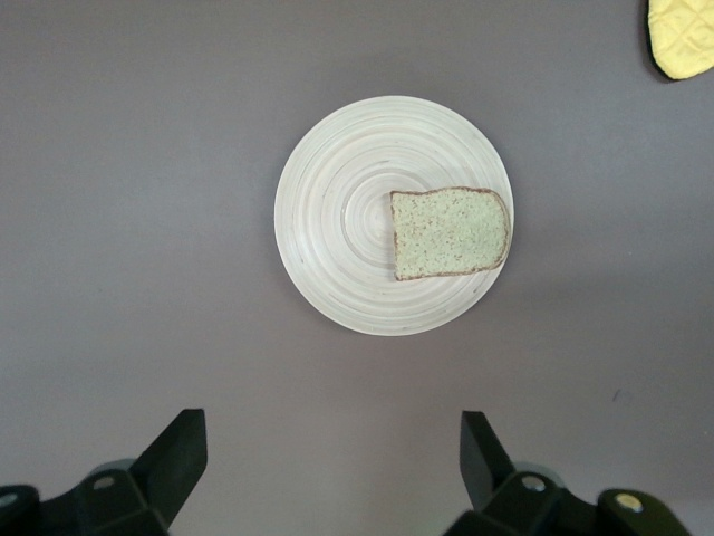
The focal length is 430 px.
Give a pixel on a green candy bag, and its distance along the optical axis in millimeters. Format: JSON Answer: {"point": null, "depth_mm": null}
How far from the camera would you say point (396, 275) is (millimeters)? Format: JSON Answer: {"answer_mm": 567}
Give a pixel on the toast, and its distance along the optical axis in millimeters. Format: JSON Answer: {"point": [452, 233], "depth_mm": 547}
